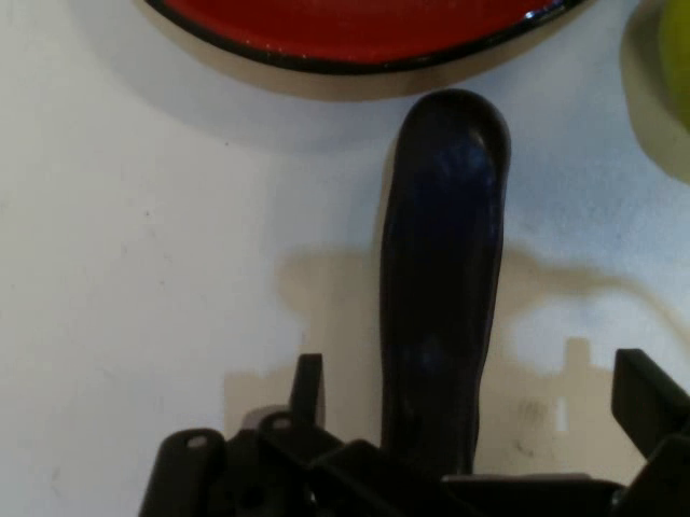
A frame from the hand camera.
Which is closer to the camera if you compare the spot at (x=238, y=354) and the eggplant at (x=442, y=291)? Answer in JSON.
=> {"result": "eggplant at (x=442, y=291)"}
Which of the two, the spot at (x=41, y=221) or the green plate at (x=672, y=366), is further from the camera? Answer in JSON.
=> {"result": null}
